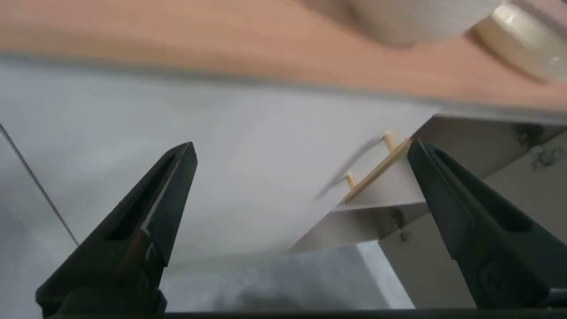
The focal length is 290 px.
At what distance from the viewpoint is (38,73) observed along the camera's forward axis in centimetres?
14.1

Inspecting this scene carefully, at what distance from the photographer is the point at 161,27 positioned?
0.13m

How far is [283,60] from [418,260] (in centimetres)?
82.5

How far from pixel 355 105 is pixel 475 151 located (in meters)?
0.57

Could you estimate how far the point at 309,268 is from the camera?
3.013 ft

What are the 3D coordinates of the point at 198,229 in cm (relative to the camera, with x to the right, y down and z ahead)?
(-11.8, 9.5, 40.9)

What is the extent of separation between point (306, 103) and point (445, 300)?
2.617ft

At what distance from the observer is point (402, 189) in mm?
694

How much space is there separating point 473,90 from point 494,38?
13.9cm

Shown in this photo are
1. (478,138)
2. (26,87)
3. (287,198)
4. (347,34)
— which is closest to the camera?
(26,87)

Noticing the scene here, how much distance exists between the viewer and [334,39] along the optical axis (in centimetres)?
18.6

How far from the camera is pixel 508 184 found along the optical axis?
59.5 centimetres

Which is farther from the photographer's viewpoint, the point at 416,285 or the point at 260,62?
the point at 416,285

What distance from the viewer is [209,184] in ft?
0.97

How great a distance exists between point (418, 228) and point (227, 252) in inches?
21.05

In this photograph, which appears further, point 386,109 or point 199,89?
point 386,109

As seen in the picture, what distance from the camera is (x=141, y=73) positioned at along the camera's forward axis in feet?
0.51

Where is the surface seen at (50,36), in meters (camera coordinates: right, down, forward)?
(-0.092, -0.050, 0.115)

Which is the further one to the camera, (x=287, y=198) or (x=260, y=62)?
(x=287, y=198)

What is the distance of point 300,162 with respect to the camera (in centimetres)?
30.3

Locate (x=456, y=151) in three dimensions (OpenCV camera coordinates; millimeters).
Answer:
(425, -24, 700)

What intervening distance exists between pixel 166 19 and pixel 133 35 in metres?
0.02

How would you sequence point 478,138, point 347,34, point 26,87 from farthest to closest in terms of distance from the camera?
1. point 478,138
2. point 347,34
3. point 26,87
